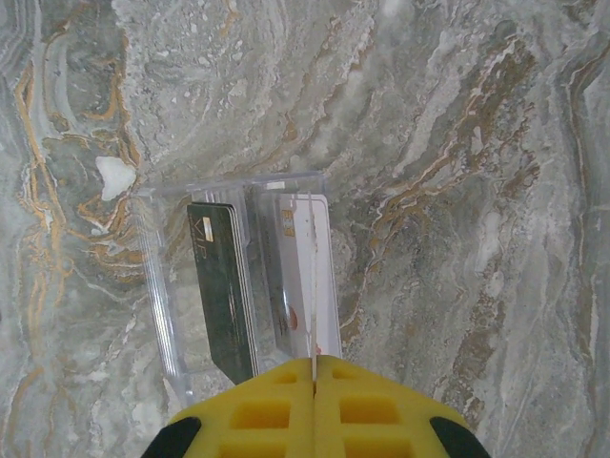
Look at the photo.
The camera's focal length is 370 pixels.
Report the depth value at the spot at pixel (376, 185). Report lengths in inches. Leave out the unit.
8.4
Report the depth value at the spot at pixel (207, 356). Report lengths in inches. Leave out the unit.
8.1
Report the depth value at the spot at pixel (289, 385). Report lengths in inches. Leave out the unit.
2.9
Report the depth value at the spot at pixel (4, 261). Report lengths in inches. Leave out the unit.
7.0
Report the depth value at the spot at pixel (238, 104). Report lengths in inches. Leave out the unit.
7.5
